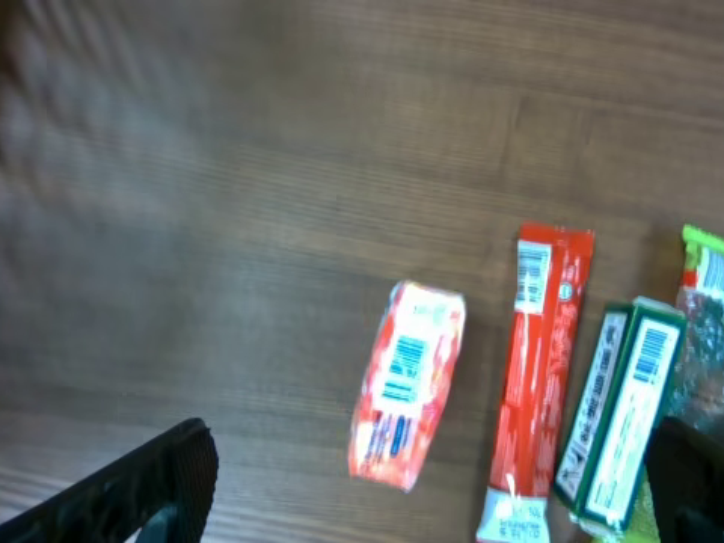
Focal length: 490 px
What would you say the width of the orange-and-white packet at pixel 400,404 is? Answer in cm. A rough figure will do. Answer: 3 cm
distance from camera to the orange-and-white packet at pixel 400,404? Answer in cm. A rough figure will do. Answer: 18 cm
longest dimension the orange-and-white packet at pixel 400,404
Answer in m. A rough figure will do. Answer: 0.07 m
